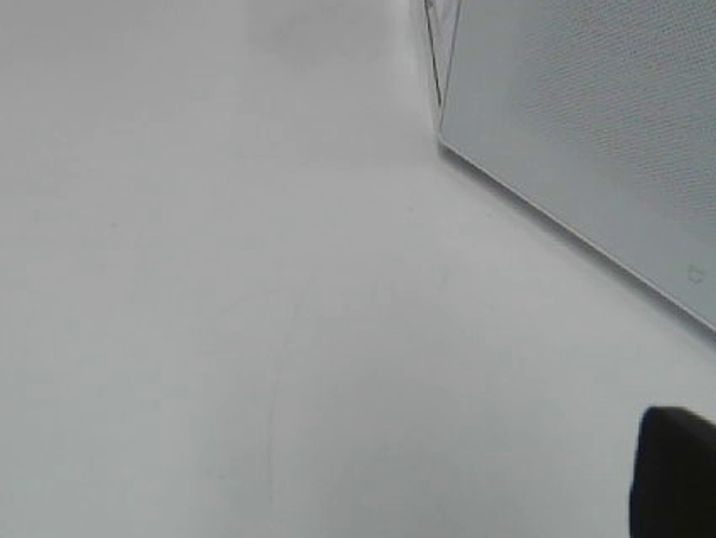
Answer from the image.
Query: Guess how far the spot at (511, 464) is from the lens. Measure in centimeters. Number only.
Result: 40
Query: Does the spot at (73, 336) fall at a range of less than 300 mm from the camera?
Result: no
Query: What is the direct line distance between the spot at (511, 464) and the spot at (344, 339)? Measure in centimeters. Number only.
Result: 11
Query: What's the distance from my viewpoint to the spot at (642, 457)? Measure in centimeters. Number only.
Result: 12
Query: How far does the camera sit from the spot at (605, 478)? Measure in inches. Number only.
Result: 16
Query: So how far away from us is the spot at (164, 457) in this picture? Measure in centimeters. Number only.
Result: 39
